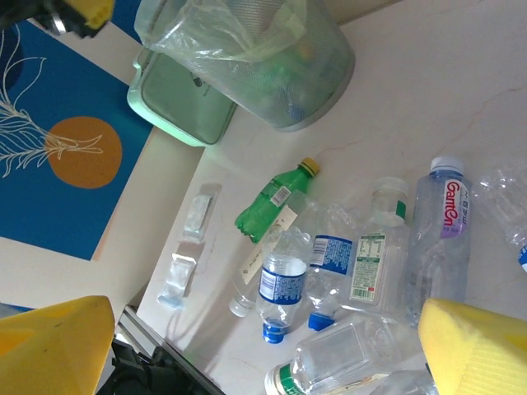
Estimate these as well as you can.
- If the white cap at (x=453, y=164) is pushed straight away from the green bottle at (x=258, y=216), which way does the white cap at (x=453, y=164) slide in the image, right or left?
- Right
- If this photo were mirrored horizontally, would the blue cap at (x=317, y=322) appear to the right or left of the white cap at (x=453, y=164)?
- Right
